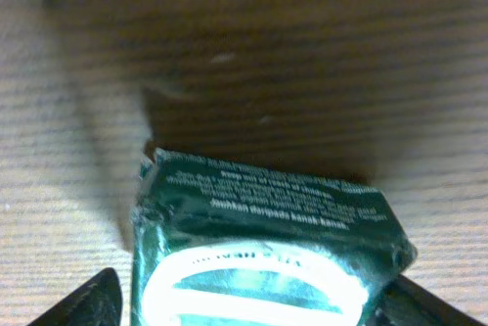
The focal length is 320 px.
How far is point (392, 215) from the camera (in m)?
0.075
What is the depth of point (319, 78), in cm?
7.3
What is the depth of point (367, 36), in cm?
6.8
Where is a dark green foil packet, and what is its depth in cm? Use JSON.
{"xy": [262, 244], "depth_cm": 6.4}
